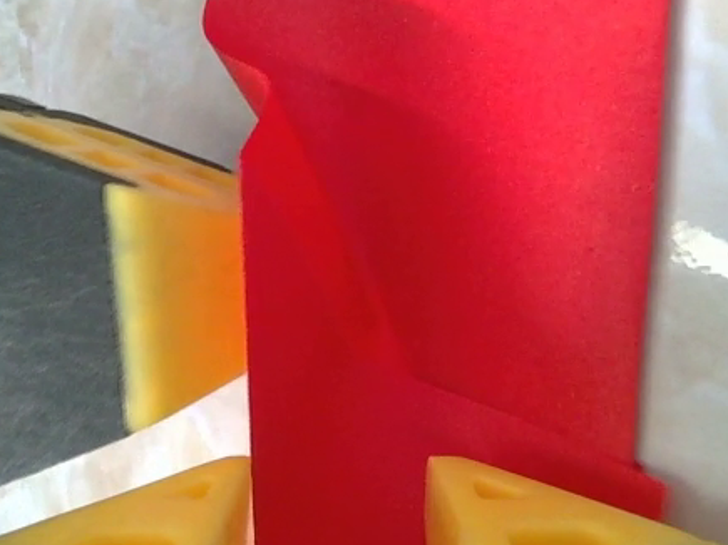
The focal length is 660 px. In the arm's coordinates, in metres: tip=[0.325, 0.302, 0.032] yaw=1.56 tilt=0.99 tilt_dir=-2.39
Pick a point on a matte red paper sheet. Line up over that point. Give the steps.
Matte red paper sheet: pixel (442, 32)
Going straight down, the gripper lands at: (401, 478)
Offset right in the picture ≈ 0.009 m
Offset up in the picture ≈ 0.072 m
Picture right, in the arm's axes = (cos(yaw), sin(yaw)) = (cos(1.56), sin(1.56)) = (0.011, 1.000)
Picture up, in the arm's axes = (-sin(yaw), cos(yaw)) = (-1.000, 0.011)
Move = offset right × picture right + offset up × picture up = 0.009 × (0.011, 1.000) + 0.072 × (-1.000, 0.011) = (-0.072, 0.010) m
New position = tip + move = (0.325, 0.302) + (-0.072, 0.010) = (0.253, 0.312) m
Distance to move = √((-0.072)² + 0.010²) = 0.073 m
Lined up before the move (within 0.02 m)? 0.073 ≥ 0.02, so no
